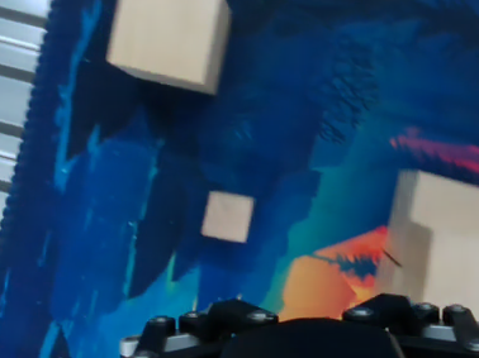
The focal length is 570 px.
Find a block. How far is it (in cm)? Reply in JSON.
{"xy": [228, 211], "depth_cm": 39.0}
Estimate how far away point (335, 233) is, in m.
0.423
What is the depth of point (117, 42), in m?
0.357
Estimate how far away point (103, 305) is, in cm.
41.4
